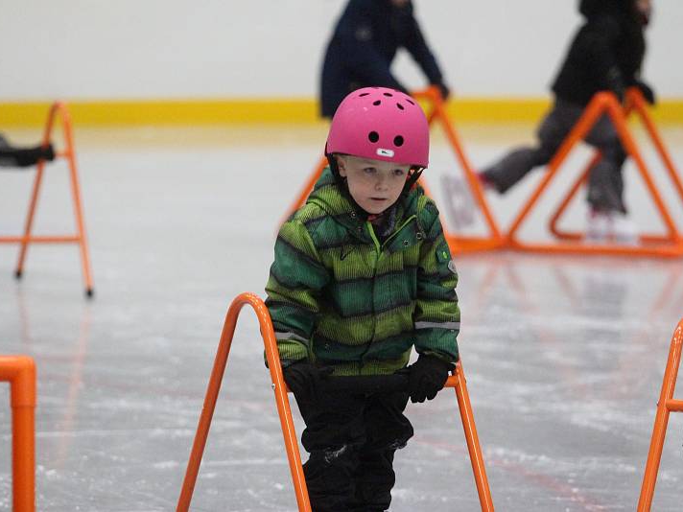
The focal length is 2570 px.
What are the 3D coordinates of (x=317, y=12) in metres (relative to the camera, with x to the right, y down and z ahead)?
(-0.30, -3.03, 32.00)

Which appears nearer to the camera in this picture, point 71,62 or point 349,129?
point 349,129

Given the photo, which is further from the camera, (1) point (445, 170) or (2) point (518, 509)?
(1) point (445, 170)

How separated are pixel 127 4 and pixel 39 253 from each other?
17263 mm

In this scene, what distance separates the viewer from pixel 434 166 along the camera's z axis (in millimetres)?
24995

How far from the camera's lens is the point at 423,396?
17.0 feet

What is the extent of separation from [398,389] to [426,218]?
1.45 feet

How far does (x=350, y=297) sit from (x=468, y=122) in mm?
27397

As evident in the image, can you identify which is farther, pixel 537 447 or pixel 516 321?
pixel 516 321

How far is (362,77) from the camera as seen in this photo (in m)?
13.5

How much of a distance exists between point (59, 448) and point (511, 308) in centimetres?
459

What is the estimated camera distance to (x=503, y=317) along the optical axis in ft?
36.7

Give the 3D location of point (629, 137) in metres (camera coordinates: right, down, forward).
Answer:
(1.59, -0.65, 14.12)

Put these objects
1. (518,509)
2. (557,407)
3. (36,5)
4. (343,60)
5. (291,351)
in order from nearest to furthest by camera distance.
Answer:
(291,351), (518,509), (557,407), (343,60), (36,5)

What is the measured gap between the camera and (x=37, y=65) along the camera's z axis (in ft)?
102

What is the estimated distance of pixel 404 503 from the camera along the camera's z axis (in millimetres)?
6542

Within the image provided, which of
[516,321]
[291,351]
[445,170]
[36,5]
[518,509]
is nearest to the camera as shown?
[291,351]

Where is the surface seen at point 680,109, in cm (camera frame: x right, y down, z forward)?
(431, -186, 3260)

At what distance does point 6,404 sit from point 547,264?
6385 mm

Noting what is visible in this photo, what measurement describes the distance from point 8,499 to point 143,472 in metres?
0.57

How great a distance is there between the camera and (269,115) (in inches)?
1296

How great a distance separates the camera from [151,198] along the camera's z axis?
1952cm

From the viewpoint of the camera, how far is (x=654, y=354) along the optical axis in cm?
988
